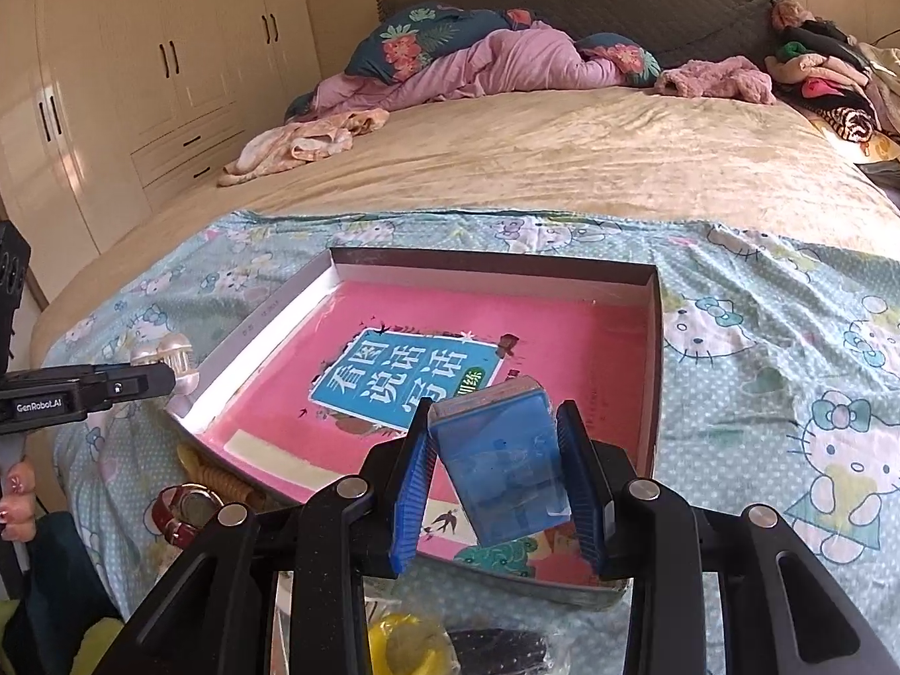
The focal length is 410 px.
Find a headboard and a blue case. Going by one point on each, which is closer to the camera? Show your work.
Headboard: pixel (683, 12), depth: about 130.8 cm
Blue case: pixel (495, 436), depth: about 9.3 cm
Comparison: 9.3 < 130.8
Closer to the camera: blue case
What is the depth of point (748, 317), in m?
0.27
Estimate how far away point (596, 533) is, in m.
0.07
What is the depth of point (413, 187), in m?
0.58
